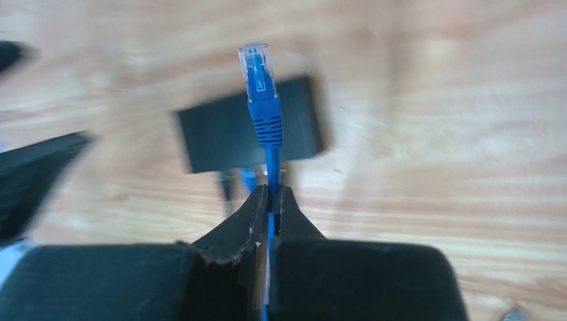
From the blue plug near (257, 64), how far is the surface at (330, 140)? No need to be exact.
Around 14 cm.

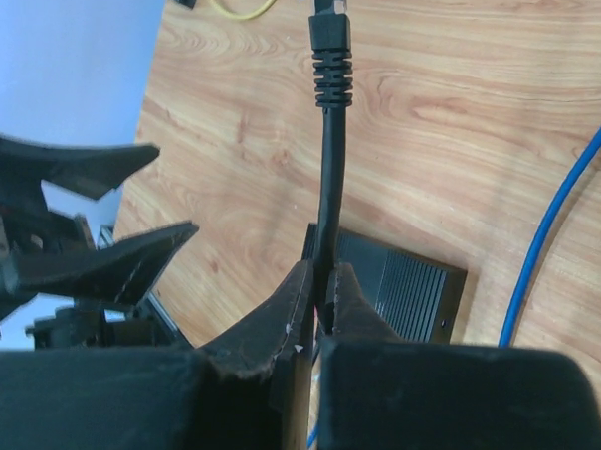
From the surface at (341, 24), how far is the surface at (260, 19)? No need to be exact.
Around 44 cm.

